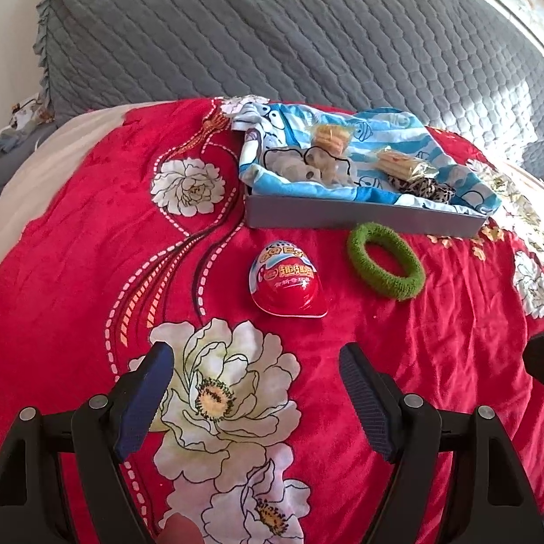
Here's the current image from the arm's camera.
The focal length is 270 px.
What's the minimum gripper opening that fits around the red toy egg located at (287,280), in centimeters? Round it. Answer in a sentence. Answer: The red toy egg located at (287,280) is approximately 5 centimeters in width.
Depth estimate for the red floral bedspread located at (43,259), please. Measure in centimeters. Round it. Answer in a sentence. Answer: From the lens, the red floral bedspread located at (43,259) is about 20 centimeters away.
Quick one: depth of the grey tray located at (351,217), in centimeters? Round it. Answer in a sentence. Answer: The distance between the lens and the grey tray located at (351,217) is 25 centimeters.
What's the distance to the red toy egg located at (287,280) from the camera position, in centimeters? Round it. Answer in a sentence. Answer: The red toy egg located at (287,280) has a depth from the camera of 19 centimeters.
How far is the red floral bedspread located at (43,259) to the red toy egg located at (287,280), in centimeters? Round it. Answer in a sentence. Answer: distance from the red floral bedspread located at (43,259) to the red toy egg located at (287,280) is roughly 23 centimeters
